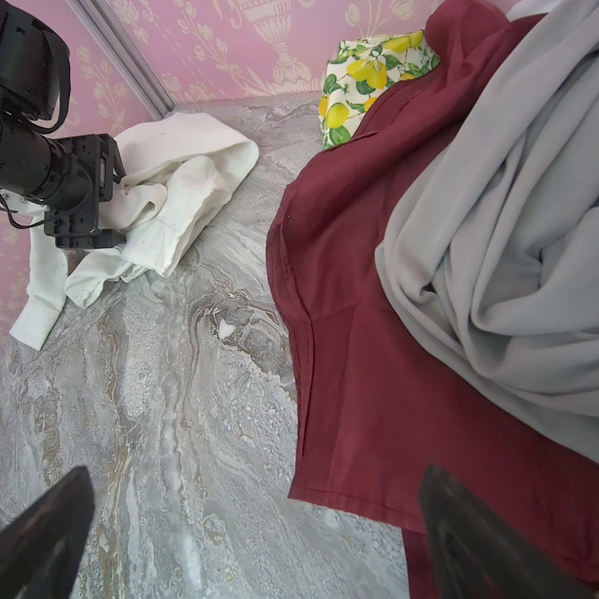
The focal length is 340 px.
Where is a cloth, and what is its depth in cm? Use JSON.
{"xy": [188, 158], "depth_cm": 43.4}
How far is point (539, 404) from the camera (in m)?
0.139
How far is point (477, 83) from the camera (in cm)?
21.0
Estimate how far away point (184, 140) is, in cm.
46.0
